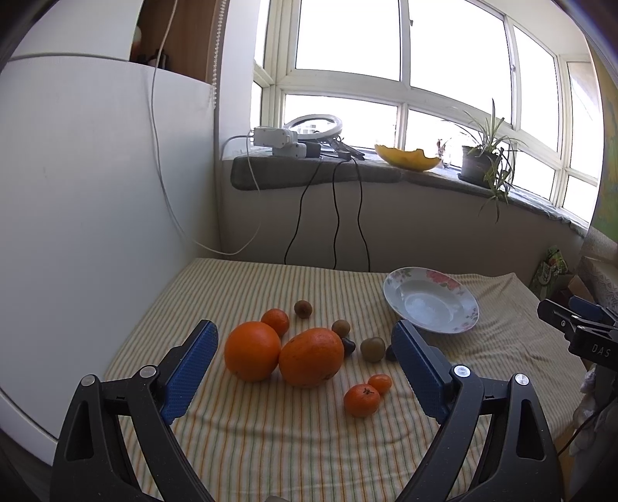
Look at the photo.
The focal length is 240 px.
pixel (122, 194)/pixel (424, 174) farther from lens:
Pixel (424, 174).
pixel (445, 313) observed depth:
34.8 centimetres.
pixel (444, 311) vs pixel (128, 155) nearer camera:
Pixel (128, 155).
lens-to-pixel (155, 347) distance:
26.2 centimetres.
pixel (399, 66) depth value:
93.0 centimetres.
